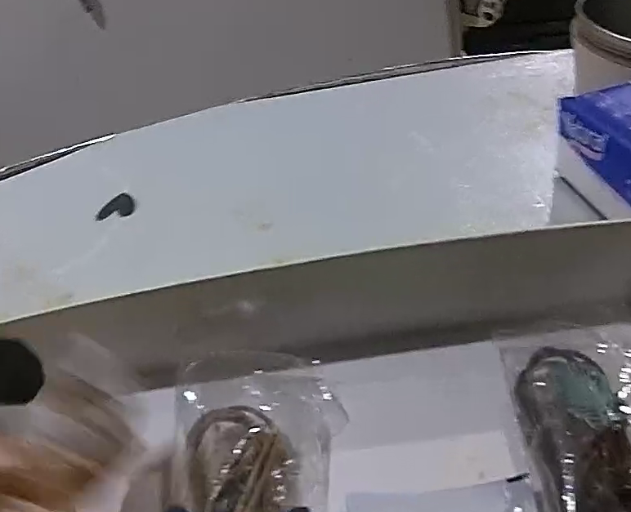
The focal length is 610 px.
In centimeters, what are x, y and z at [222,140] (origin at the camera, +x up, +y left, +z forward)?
(8.1, 6.2, 41.4)

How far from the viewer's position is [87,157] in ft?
1.45

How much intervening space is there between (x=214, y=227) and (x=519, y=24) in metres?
0.98

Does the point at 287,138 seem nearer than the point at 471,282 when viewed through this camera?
No

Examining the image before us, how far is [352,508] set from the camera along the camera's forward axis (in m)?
0.21

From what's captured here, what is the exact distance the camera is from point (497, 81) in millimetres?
413

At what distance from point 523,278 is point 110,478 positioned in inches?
7.04

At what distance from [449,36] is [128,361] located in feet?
3.25

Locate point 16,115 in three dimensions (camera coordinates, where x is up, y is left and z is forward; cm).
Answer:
(29.2, 55.8, 105.3)

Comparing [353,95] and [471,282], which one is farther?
[353,95]

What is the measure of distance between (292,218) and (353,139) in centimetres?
8.0

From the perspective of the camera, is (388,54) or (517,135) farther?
(388,54)

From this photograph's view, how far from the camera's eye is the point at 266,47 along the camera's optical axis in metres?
1.04

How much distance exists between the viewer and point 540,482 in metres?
0.20

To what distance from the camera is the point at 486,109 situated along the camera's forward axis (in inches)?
15.31

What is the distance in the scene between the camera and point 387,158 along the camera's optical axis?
14.41 inches

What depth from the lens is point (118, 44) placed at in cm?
100.0

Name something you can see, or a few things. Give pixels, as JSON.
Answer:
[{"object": "clear plastic packets", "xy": [605, 447]}]
